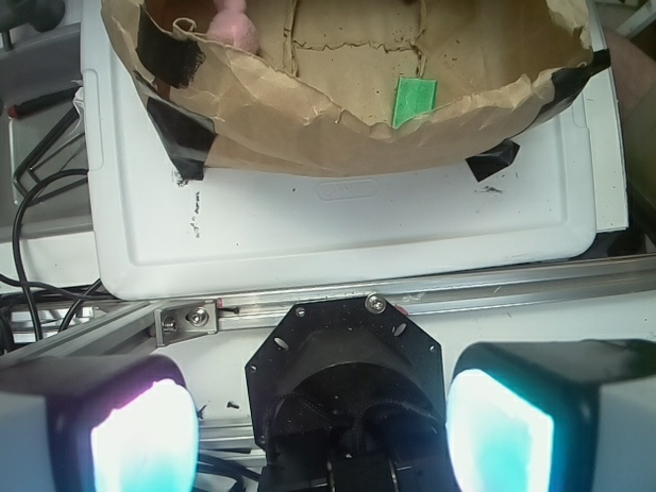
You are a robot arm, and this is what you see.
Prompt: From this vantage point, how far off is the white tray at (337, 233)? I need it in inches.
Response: 10.8in

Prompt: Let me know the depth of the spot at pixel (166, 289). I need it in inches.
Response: 10.1in

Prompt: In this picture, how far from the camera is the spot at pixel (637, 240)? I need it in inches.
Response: 12.1in

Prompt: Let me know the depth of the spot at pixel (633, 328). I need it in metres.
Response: 0.305m

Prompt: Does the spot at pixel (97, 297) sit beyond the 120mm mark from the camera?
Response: Yes

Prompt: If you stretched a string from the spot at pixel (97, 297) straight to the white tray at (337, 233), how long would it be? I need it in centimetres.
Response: 19.6cm

